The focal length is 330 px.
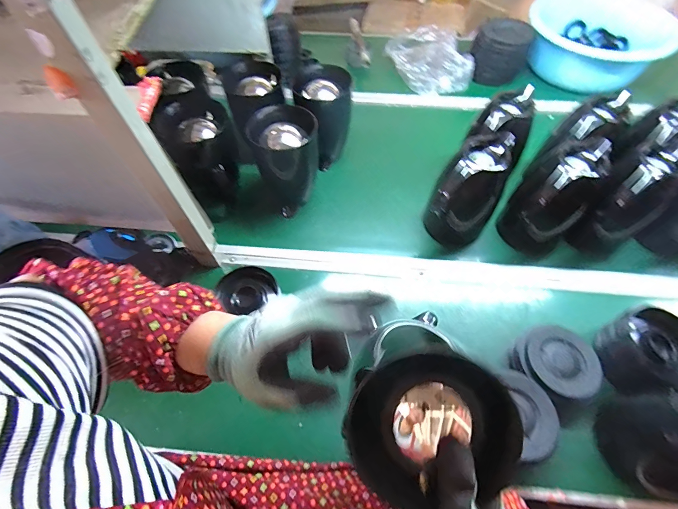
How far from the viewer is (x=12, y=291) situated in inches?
11.09

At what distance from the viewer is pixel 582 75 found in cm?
92.6

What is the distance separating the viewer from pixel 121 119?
15.66 inches

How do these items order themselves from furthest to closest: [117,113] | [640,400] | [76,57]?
[640,400] > [117,113] > [76,57]

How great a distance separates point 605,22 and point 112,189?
145.0cm

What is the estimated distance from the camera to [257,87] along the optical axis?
71.7 cm

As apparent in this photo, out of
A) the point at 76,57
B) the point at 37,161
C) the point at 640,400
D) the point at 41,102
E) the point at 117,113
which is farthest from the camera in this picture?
the point at 37,161

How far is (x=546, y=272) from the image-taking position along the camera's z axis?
2.104ft

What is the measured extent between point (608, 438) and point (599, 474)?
0.175 ft

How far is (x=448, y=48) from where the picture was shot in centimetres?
92.3

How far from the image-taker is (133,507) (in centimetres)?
21.1

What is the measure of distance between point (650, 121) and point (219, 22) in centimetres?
94.7

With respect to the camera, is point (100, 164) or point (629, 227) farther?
point (629, 227)

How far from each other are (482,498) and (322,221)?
22.90 inches

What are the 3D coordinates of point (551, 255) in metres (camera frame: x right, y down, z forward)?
(0.437, 0.001, 0.685)

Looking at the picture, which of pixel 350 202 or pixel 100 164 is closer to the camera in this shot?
pixel 100 164

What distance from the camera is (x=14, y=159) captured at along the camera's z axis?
52.6cm

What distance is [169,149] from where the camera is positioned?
1.977ft

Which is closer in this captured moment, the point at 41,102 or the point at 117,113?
the point at 117,113

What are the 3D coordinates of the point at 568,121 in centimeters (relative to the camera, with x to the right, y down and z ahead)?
(46.0, -26.7, 66.4)

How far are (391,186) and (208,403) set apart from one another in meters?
0.598

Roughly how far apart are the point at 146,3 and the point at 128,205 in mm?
338

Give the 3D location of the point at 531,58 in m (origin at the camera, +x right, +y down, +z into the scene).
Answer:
(0.540, -0.552, 0.932)
